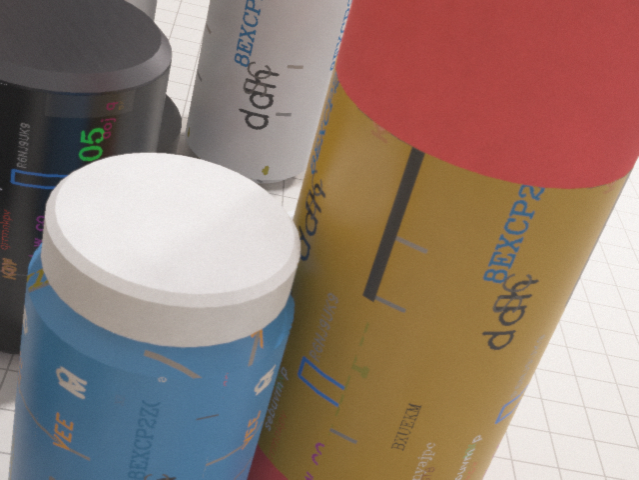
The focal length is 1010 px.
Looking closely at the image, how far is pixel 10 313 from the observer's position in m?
0.333

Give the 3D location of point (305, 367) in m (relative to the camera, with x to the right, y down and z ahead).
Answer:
(-0.004, 0.033, 0.261)

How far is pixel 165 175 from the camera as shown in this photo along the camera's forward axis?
0.244 meters

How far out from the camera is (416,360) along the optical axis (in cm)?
24.3

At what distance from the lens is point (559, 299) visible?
0.246 m

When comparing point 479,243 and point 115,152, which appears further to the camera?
point 115,152

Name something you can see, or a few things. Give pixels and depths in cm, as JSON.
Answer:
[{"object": "jar", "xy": [152, 323], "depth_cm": 21.1}]

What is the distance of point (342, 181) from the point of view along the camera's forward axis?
235 millimetres

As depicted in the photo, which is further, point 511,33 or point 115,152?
point 115,152

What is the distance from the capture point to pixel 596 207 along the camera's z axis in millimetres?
228

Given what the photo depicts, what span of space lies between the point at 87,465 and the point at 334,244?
7.7 cm

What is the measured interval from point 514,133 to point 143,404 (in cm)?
9.9

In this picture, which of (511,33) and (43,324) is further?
(43,324)

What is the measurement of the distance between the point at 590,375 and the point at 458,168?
0.754 ft

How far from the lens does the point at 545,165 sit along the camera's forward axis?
21.3cm

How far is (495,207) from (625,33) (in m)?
0.045

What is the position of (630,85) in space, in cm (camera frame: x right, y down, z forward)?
(6.3, -3.1, 20.6)

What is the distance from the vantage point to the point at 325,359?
0.835 ft
